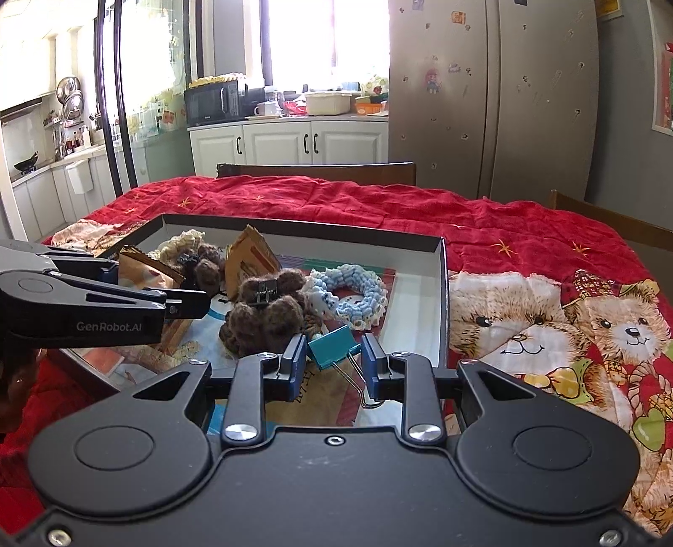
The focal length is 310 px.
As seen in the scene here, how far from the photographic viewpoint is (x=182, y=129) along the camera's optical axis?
6.280ft

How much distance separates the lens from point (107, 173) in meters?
1.99

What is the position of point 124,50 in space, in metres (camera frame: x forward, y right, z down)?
(1.213, -1.261, -1.283)

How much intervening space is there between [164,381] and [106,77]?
1.99 metres

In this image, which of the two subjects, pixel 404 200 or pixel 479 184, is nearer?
pixel 404 200

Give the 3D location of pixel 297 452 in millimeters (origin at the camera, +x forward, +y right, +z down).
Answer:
(51, -7, 35)

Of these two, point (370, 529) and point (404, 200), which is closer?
point (370, 529)

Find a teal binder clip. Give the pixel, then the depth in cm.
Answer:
[330,347], 14.5 cm

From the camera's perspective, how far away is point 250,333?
17.2cm

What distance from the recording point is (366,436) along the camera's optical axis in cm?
5.6

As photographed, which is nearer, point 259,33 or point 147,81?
point 147,81

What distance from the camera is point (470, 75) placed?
969mm

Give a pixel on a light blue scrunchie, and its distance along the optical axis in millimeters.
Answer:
(358, 295), 243 millimeters

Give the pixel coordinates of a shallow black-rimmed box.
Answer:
(442,295)

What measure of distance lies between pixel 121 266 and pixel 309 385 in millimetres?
152

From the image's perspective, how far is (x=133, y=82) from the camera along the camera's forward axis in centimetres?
144.1

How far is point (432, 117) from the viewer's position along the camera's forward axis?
1.11 metres

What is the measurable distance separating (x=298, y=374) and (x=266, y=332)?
0.242 feet

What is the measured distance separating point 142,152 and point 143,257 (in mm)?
1973

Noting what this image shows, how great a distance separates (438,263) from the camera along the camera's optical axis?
25.8 cm
